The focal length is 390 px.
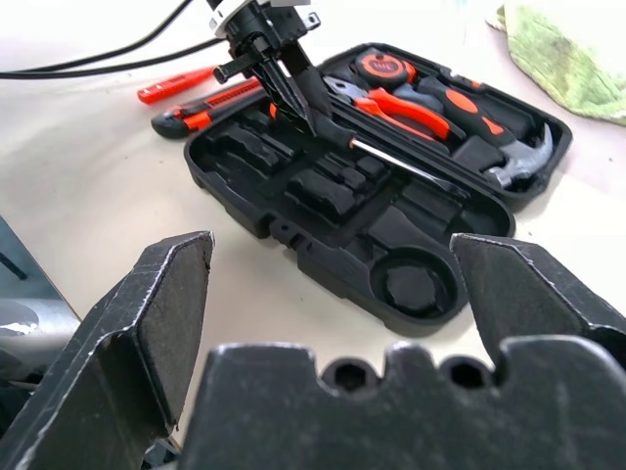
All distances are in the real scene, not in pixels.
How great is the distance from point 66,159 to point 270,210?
0.635 ft

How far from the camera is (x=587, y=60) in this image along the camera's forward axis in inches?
13.91

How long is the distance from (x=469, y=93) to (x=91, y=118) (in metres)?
0.365

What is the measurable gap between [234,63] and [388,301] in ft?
0.684

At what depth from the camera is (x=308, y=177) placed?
0.299 m

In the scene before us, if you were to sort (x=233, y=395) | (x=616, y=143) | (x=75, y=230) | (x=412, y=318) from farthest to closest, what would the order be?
(x=616, y=143), (x=75, y=230), (x=412, y=318), (x=233, y=395)

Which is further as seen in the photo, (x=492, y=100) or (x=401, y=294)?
(x=492, y=100)

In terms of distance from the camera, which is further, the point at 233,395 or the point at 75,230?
the point at 75,230

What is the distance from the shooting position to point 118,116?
1.201 feet

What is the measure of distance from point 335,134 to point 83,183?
207mm

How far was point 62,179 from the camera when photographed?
310 millimetres

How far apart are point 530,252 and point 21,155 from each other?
390 mm

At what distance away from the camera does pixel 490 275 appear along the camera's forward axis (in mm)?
84

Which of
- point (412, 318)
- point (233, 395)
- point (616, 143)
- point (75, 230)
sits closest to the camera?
point (233, 395)

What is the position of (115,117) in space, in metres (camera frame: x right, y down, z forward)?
(-0.183, -0.110, 0.364)

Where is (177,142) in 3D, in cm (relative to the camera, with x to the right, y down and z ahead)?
(-11.7, -8.2, 34.5)

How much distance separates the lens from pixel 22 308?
1.268ft

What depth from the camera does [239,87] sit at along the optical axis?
386 mm

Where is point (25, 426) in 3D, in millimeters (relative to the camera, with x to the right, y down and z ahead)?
(-37, 26, 50)

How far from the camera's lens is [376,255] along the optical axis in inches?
10.25

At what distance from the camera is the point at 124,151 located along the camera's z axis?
335 mm

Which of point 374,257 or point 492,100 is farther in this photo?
point 492,100

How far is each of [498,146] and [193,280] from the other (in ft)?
1.051
